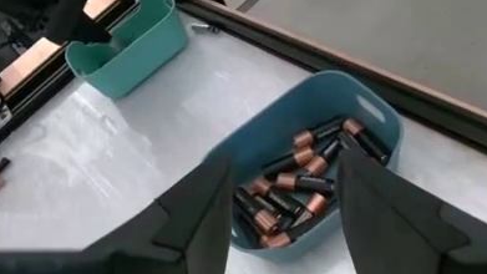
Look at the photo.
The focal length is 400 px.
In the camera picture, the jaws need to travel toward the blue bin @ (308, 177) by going down.
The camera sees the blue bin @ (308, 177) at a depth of thirty-four centimetres.
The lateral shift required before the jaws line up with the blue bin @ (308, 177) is four centimetres right.
